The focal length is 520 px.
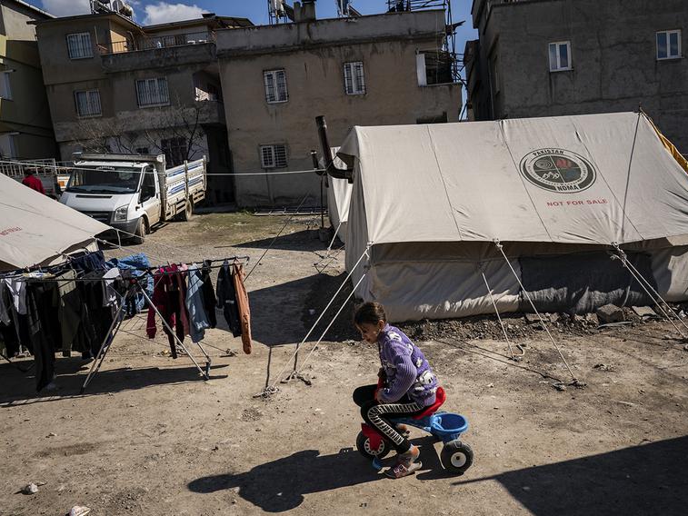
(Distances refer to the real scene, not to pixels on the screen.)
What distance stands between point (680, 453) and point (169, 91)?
25.1 m

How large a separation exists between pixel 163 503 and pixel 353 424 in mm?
1933

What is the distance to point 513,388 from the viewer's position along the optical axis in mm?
5965

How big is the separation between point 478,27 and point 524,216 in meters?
21.8

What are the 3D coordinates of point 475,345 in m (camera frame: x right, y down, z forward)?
(1.87, 1.24, 7.32)

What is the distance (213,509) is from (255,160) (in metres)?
21.1

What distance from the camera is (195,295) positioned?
6.44 meters

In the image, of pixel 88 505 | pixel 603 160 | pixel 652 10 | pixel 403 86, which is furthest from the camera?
pixel 403 86

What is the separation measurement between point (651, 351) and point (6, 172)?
23.4 meters

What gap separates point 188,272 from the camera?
20.9 ft

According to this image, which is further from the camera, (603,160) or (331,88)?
(331,88)

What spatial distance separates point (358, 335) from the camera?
7837mm

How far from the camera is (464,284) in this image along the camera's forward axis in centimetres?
776

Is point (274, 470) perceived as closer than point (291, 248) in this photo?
Yes

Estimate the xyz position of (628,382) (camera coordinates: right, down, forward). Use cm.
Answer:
(330, 144, 596)

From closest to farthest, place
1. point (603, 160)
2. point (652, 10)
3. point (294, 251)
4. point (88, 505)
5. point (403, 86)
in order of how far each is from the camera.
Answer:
point (88, 505), point (603, 160), point (294, 251), point (652, 10), point (403, 86)

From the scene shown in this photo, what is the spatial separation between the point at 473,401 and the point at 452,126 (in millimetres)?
5193

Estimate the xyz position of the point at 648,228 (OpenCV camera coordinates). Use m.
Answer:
(4.55, -0.44, 7.67)

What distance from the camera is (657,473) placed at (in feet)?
13.5

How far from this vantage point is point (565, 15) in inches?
759

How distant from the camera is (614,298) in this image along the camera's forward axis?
25.9 ft

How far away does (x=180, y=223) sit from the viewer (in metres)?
18.5

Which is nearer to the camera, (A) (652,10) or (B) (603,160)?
(B) (603,160)
